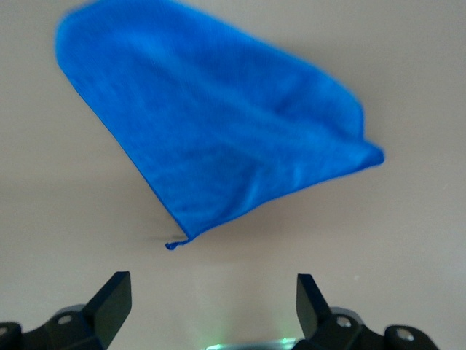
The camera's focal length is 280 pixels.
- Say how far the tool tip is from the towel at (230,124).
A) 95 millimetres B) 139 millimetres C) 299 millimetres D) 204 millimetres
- D) 204 millimetres
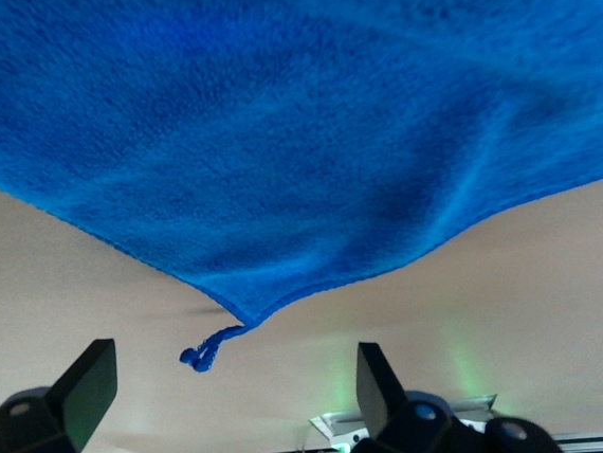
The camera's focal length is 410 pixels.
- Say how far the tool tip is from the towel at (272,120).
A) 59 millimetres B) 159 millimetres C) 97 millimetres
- C) 97 millimetres
